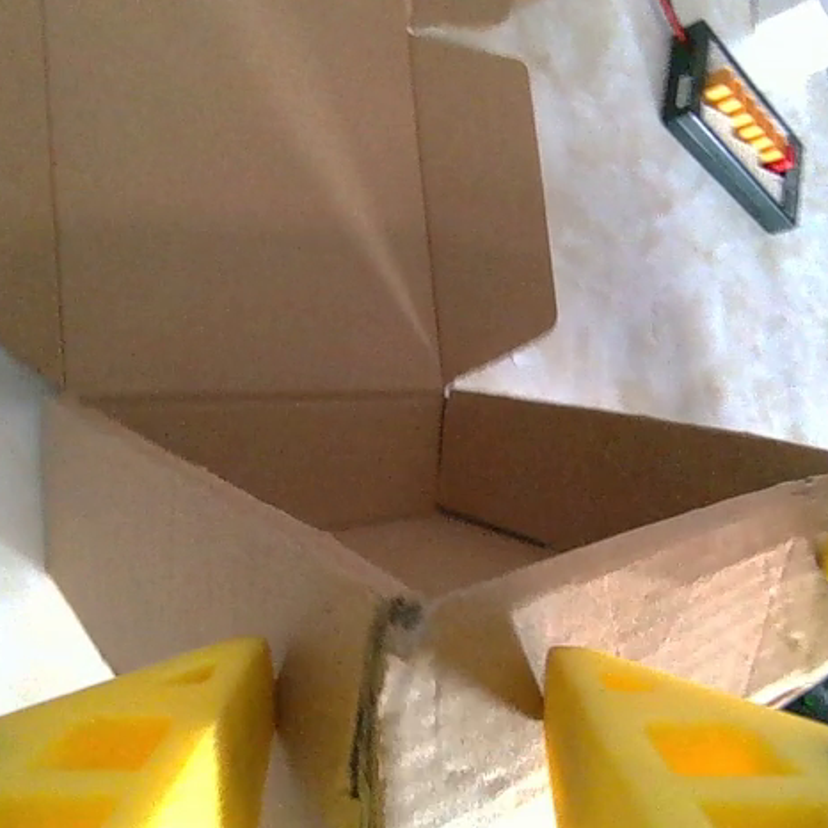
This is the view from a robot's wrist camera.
Which direction, right or left, would you tug the box at (246, 217) to get it nearer the middle of the image? Format: JSON

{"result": "right"}

If this photo were cropped to just its left half, would most of the small charger board at (716, 111) survive the crop? Format: JSON

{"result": "no"}

Which direction, left or right, would you tug the box at (246, 217) to get it nearer the middle of the image? Format: JSON

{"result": "right"}

